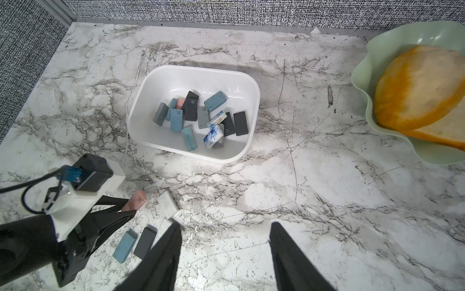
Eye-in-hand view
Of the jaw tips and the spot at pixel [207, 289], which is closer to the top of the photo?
the jaw tips
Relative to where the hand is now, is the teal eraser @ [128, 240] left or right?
left
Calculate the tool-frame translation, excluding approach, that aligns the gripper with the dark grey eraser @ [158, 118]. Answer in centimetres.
left 15.4 centimetres, down 3.3 centimetres
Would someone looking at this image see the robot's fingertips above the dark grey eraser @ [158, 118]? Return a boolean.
false
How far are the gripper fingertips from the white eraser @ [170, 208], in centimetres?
25.6 centimetres
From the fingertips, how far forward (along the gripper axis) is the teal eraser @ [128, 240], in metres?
0.136 metres
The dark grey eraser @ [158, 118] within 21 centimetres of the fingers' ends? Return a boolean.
false
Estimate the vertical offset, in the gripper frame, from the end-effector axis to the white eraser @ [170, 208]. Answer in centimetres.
down 16.2 centimetres
